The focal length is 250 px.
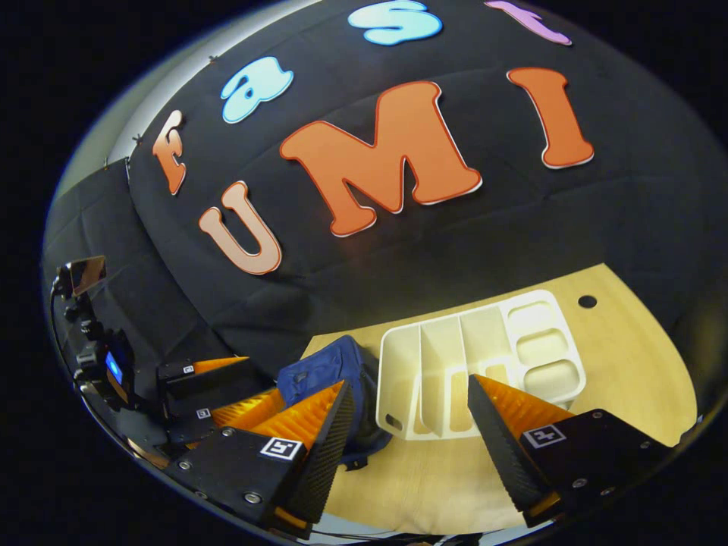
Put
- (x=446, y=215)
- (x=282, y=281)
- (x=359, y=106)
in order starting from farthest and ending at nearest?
(x=282, y=281)
(x=446, y=215)
(x=359, y=106)

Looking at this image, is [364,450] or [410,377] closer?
[364,450]

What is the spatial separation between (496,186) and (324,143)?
33.3cm

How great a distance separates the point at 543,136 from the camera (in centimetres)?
28.5

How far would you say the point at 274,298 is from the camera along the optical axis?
64.4 cm

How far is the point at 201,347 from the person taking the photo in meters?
0.710

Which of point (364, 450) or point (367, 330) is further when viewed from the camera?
point (367, 330)

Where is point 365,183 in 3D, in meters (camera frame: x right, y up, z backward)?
(0.000, 0.188, -0.424)

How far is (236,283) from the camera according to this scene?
61.3cm

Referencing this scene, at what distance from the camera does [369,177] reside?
0.415 meters

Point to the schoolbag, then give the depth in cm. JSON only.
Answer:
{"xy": [323, 375], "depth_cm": 49.5}

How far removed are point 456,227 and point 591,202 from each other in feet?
1.090

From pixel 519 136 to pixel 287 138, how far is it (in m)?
0.437

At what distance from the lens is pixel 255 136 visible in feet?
1.310

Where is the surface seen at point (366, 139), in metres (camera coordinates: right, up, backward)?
(-0.003, 0.269, -0.369)

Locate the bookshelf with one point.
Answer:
[478,356]

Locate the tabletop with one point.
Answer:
(630, 364)

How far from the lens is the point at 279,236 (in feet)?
1.737

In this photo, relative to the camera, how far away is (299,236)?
0.526m

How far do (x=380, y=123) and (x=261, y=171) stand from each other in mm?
268
